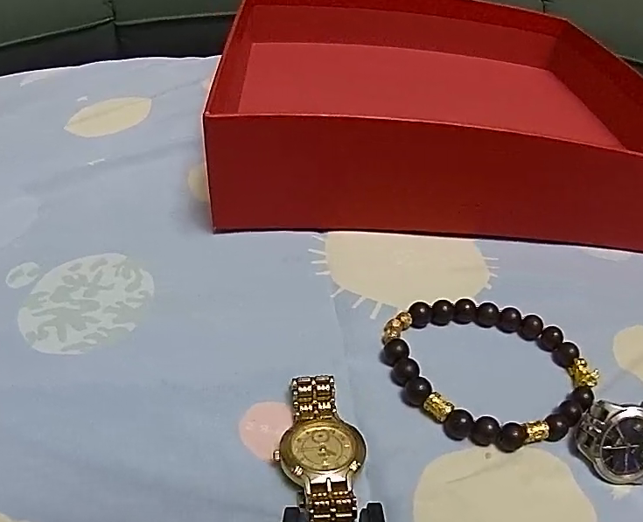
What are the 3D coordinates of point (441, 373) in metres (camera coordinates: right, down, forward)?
(0.037, 0.034, 0.160)

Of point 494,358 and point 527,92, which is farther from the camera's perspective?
point 527,92

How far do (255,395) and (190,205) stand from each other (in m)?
0.100

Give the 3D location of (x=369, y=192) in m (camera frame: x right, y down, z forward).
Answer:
(0.017, -0.025, 0.197)

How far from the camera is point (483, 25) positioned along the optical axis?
1.227 ft

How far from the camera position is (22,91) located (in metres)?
0.330

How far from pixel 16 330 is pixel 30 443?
4.9cm

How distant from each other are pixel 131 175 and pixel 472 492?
19.7cm

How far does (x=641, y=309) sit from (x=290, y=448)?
0.495 ft

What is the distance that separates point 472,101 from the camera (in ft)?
1.057

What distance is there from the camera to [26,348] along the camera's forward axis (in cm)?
16.1

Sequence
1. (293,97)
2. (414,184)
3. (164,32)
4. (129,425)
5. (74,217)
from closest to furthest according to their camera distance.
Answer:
(129,425) → (414,184) → (74,217) → (293,97) → (164,32)

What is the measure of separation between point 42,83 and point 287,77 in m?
0.176

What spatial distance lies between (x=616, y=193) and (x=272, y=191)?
13.5cm

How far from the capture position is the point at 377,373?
15.9cm

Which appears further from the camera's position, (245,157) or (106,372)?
(245,157)

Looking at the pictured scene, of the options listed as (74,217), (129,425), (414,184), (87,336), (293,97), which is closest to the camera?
(129,425)

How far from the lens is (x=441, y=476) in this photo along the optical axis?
133mm

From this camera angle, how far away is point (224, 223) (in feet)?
0.666

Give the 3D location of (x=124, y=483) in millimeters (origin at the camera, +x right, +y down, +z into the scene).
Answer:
(-53, 56, 127)

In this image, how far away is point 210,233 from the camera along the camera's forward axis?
0.206 meters

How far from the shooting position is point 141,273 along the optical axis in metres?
0.189

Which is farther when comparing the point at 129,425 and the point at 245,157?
the point at 245,157
